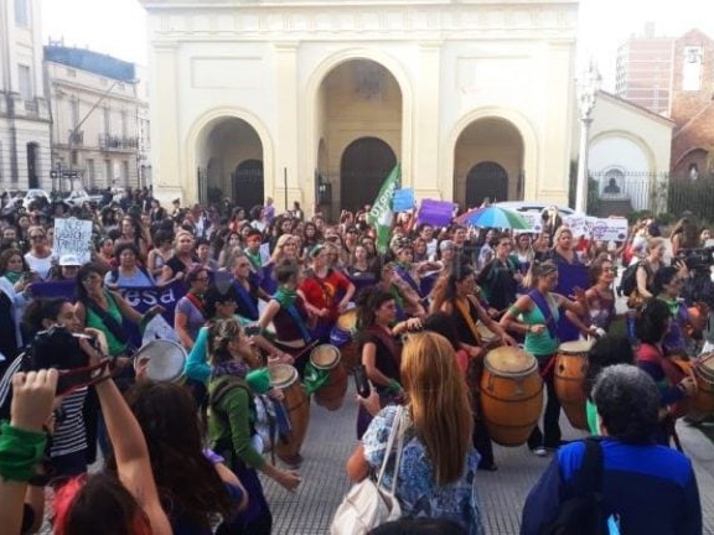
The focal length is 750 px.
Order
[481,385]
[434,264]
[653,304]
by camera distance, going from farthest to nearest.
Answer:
1. [434,264]
2. [481,385]
3. [653,304]

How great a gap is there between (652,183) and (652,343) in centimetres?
2800

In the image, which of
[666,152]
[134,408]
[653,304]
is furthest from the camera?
[666,152]

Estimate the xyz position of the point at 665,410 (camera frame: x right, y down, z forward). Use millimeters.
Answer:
(1802, 837, 4323)

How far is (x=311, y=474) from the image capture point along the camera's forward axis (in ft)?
19.8

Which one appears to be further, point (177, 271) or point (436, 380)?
point (177, 271)

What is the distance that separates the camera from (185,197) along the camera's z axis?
27906 millimetres

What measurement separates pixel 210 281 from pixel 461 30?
21.5 m

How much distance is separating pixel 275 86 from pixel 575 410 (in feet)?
74.6

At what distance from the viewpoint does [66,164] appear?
1964 inches

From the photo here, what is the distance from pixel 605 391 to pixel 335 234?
905 centimetres

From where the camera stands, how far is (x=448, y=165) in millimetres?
26975

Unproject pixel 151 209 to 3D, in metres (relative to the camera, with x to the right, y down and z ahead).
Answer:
(-5.70, -1.60, 20.99)

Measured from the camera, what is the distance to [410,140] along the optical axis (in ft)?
87.9

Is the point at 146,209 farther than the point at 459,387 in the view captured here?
Yes

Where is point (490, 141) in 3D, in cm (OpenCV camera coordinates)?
(535, -505, 2988)

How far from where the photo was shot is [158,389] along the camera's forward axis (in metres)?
2.71

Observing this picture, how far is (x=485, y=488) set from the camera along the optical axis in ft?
18.8

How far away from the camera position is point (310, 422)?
7.33m

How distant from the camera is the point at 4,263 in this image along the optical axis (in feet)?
26.6

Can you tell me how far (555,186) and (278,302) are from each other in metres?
21.2

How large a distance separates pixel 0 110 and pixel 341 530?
4231 centimetres

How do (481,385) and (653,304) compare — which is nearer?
(653,304)
